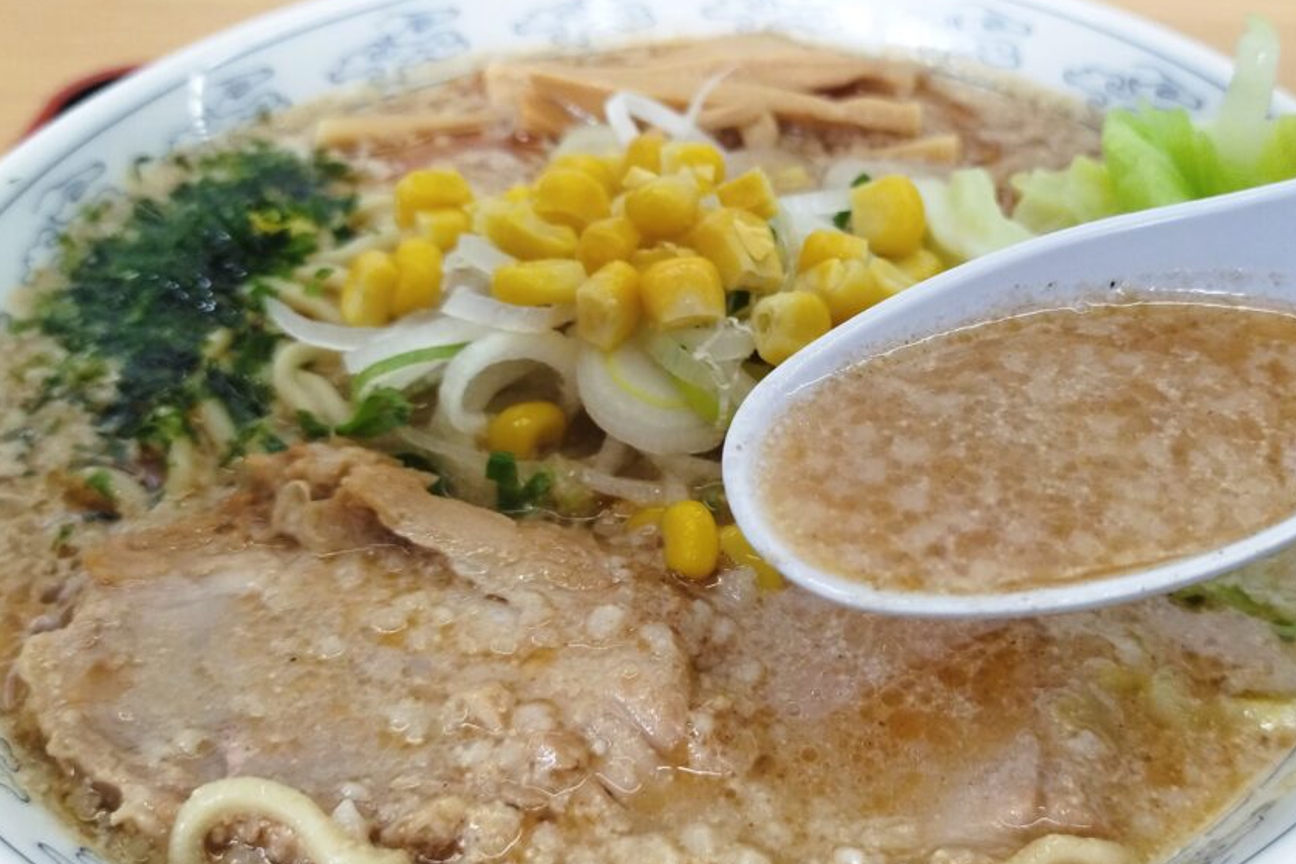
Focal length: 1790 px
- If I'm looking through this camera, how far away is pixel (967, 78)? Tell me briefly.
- It's about 12.4 inches away.
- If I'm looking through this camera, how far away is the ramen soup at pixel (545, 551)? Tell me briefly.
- It's about 8.7 inches away.
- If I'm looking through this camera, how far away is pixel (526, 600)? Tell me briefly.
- It's about 8.5 inches away.
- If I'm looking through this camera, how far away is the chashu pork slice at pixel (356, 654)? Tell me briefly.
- It's about 8.3 inches away.
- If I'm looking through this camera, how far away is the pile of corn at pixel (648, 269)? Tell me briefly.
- It's about 9.2 inches away.
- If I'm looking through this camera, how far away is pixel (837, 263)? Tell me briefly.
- It's about 9.4 inches away.
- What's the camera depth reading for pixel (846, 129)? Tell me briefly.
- Its depth is about 11.9 inches.
